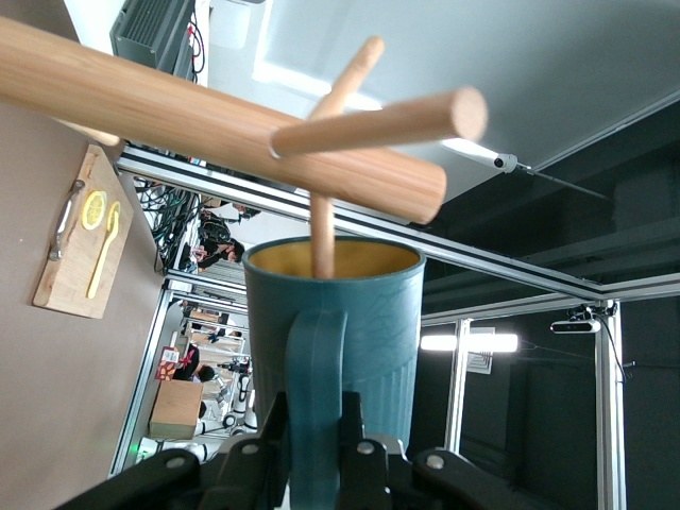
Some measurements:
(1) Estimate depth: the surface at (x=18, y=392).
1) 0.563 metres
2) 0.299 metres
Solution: 1)
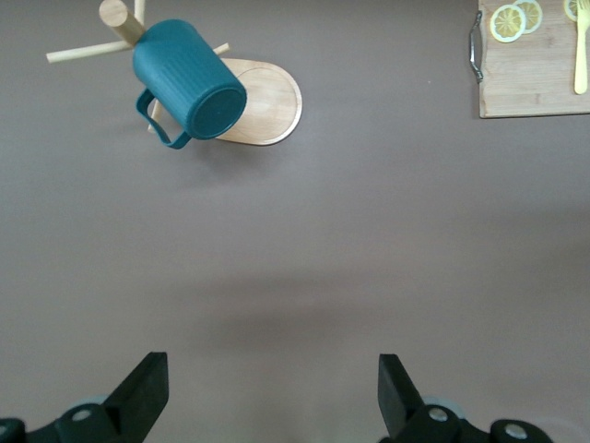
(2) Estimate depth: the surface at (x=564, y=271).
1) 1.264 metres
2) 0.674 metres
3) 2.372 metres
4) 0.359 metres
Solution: 2)
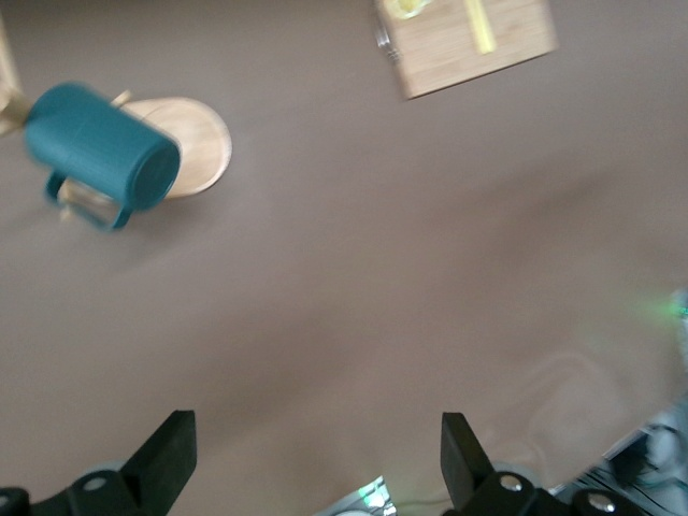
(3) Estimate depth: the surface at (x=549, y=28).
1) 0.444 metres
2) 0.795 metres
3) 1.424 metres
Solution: 2)
